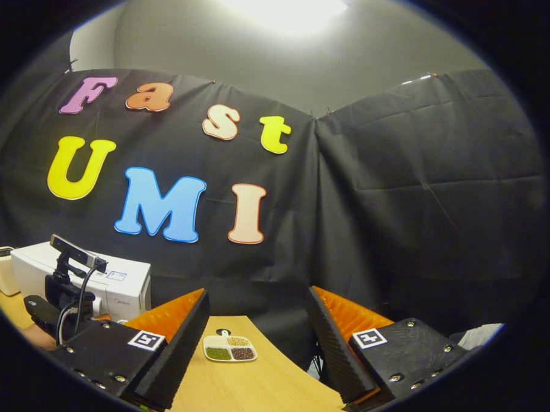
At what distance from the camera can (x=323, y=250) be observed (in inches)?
33.88

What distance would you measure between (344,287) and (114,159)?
3.850 feet

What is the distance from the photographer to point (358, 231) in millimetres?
792

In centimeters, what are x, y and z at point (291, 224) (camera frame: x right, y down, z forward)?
(8.2, 10.5, 95.3)

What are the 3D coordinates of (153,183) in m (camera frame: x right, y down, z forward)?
(-0.496, -0.109, 0.683)

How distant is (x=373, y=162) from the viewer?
739mm

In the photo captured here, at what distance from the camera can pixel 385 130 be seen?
67.7 centimetres

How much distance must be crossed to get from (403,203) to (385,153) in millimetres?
244

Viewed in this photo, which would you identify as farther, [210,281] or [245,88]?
[245,88]

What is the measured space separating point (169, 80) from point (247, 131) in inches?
22.90

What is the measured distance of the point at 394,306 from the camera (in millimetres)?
550

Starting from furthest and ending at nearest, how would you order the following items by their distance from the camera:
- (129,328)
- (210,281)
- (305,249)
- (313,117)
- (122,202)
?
1. (313,117)
2. (305,249)
3. (210,281)
4. (122,202)
5. (129,328)

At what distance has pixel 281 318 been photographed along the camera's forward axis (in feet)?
2.640

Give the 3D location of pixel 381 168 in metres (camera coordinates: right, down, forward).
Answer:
(0.438, -0.174, 0.696)

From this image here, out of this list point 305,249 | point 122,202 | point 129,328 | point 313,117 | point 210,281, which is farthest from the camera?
point 313,117

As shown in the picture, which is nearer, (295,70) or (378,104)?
(378,104)

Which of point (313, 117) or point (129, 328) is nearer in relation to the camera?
point (129, 328)

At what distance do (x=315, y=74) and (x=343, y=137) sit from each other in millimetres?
1049

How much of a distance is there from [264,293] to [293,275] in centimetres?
17.2

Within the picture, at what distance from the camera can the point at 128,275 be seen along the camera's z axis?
1.324ft

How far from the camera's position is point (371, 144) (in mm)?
750

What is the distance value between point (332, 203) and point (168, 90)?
3.491 ft

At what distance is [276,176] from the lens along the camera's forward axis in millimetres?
969
